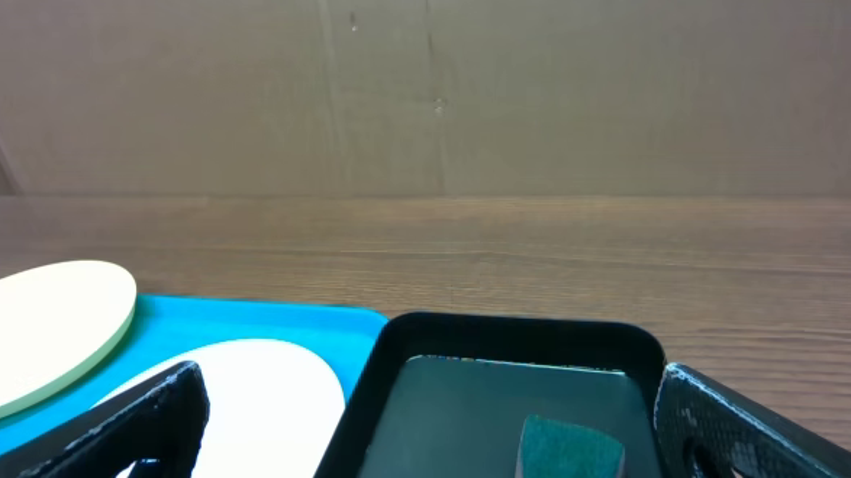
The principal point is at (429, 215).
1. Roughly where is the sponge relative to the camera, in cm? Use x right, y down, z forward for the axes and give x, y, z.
(7.2, 12.6, 25.0)
